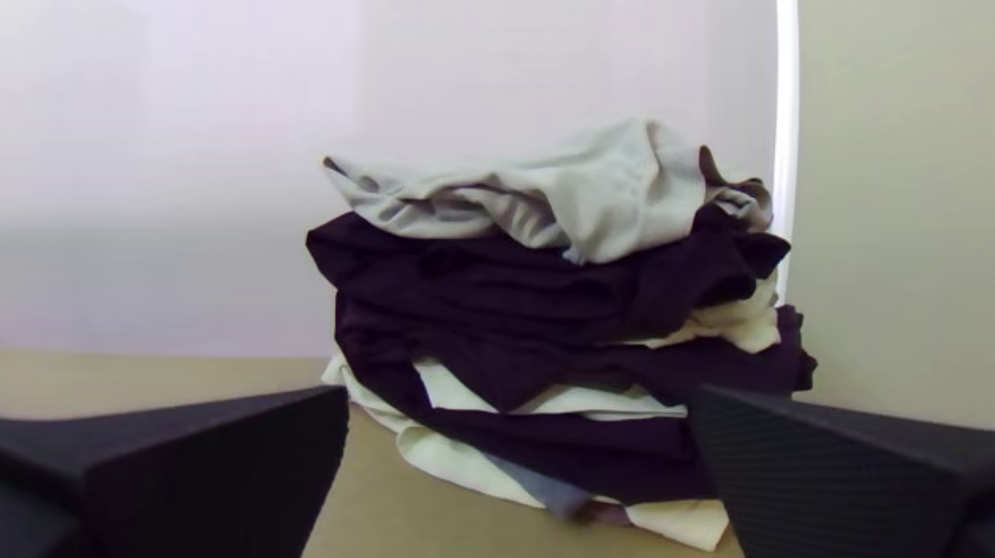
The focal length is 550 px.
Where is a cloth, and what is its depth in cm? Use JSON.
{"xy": [600, 198], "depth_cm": 28.5}
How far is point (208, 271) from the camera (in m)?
0.582
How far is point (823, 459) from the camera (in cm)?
6.2
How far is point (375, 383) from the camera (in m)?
0.378
